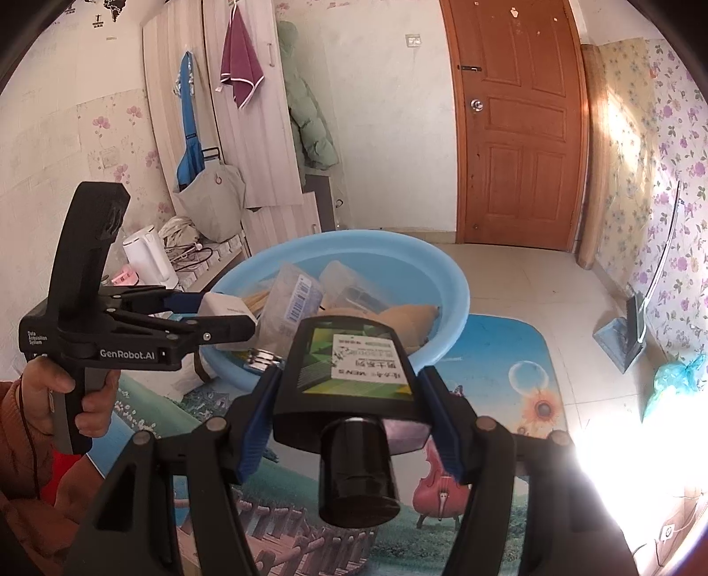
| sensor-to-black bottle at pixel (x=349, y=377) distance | 101 millimetres |
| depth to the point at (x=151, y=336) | 117 millimetres |
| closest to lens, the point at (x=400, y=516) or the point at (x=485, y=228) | the point at (x=400, y=516) |
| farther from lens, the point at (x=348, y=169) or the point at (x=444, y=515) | the point at (x=348, y=169) |
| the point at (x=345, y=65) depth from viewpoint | 1117 millimetres |
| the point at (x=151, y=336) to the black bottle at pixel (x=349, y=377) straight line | 108 millimetres |
